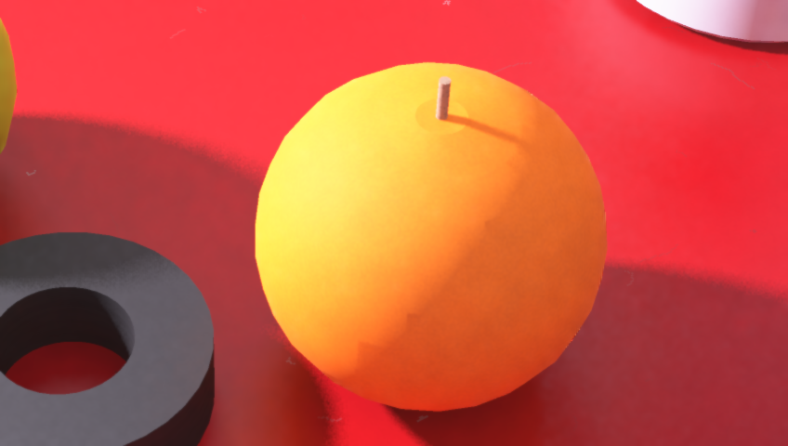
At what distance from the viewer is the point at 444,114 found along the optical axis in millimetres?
424

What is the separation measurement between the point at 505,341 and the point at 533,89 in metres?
0.136

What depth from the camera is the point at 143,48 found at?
0.548m

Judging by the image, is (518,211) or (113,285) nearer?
(518,211)

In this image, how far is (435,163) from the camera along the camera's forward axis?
418 mm

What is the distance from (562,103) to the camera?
54.1 cm

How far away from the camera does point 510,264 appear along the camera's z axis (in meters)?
0.417

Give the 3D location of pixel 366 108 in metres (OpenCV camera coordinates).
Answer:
(-0.006, -0.025, 0.430)

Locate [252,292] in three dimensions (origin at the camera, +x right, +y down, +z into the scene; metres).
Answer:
(-0.034, 0.017, 0.487)

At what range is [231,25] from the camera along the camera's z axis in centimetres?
55.7

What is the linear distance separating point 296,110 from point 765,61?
132 millimetres

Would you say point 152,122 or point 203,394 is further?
point 152,122

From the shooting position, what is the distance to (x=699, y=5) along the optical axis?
0.554m

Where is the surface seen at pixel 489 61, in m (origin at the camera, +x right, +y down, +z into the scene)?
(0.026, -0.044, 0.552)

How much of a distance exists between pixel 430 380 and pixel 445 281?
0.084 ft

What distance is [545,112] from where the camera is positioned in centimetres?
43.9

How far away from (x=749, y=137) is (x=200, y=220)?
0.149 metres

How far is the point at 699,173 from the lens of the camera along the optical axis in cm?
52.4

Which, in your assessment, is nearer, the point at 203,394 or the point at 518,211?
the point at 518,211

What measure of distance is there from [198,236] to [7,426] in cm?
8.7

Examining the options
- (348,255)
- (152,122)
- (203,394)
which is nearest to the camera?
(348,255)

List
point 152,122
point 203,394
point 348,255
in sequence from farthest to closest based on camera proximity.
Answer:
point 152,122
point 203,394
point 348,255

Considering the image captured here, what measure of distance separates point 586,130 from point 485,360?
12.5 centimetres
